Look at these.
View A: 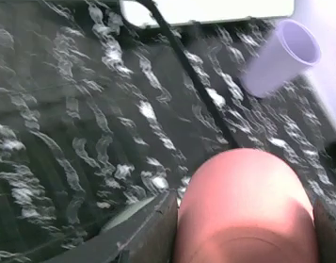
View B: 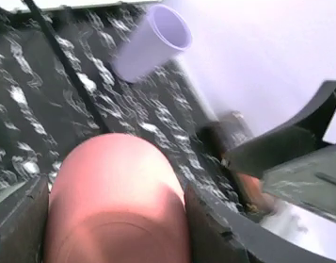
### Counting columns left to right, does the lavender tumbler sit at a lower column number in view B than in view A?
yes

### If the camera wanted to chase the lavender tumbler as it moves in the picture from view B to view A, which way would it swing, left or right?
right

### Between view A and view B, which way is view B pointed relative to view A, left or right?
right

